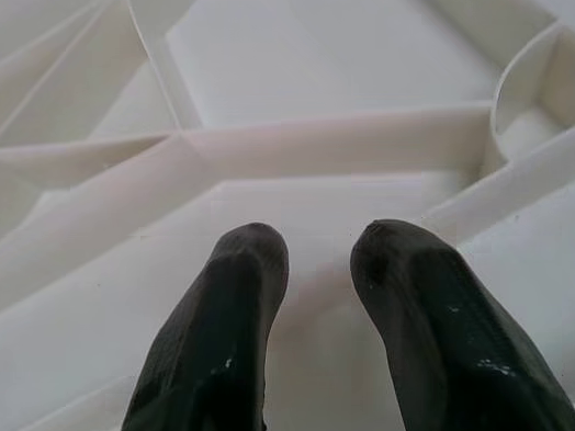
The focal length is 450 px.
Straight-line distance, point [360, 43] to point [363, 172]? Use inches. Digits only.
2.2

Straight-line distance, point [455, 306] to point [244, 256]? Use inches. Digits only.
1.4

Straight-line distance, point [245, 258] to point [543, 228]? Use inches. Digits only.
3.2

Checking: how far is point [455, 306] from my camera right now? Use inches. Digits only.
2.5

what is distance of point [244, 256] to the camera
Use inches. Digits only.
3.1

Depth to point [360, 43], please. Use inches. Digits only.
6.5

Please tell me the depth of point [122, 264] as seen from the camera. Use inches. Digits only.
6.0

